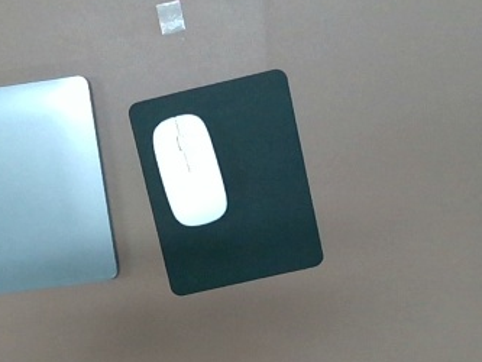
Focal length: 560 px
Q: How wide is the white mouse at [185, 157] where the fingers would close on it?
(A) 1 cm
(B) 3 cm
(C) 12 cm
(D) 6 cm
A: D
Q: Measure longest side of the white mouse at [185, 157].
(A) 11 cm
(B) 17 cm
(C) 8 cm
A: A
Q: Looking at this photo, what's the depth of the white mouse at [185, 157]?
(A) 57 cm
(B) 197 cm
(C) 31 cm
(D) 106 cm
A: A
